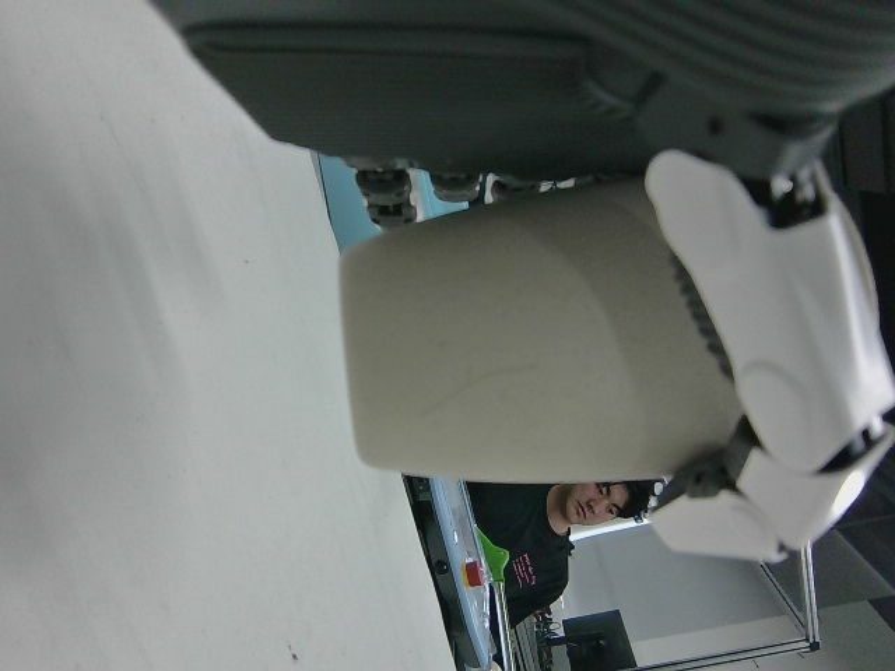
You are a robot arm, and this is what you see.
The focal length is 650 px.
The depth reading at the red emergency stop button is 765 millimetres.
